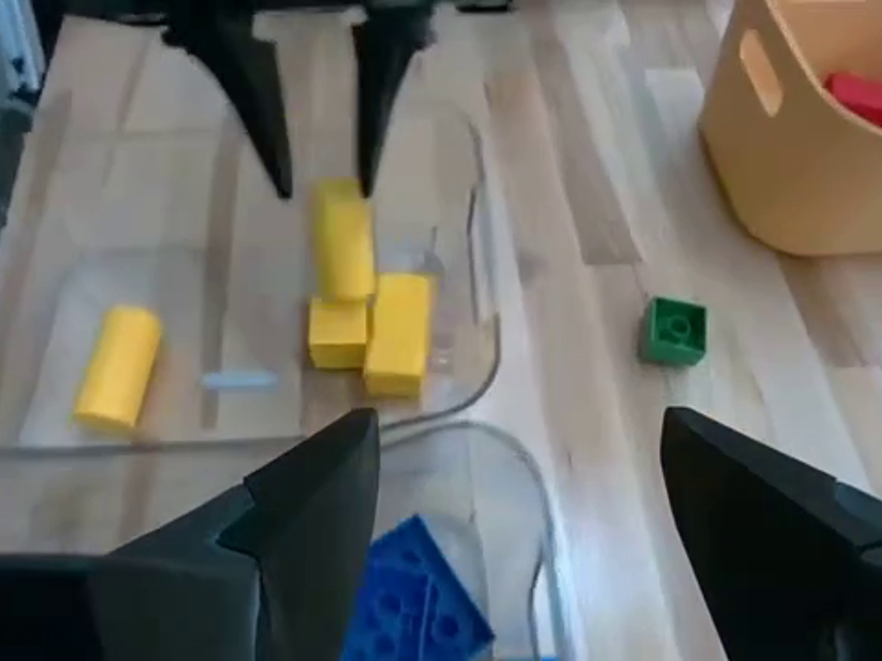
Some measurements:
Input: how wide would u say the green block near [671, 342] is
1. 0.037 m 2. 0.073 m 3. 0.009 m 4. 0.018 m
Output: 1
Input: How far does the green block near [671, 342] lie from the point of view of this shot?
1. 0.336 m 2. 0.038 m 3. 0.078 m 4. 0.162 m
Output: 1
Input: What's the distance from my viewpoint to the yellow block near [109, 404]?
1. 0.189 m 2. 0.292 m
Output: 2
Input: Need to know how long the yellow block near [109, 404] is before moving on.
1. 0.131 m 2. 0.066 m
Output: 2
